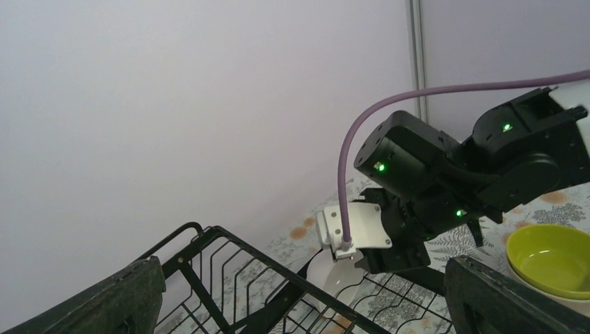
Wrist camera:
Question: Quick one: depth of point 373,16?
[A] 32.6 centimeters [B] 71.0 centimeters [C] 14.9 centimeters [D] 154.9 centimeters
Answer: B

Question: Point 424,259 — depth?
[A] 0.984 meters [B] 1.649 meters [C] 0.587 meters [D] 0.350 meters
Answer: D

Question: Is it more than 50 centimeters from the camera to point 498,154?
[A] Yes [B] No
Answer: B

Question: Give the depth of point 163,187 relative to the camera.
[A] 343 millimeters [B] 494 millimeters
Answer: B

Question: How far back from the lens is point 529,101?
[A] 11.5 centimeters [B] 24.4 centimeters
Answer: B

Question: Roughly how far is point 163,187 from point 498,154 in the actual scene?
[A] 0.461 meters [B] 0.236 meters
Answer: A

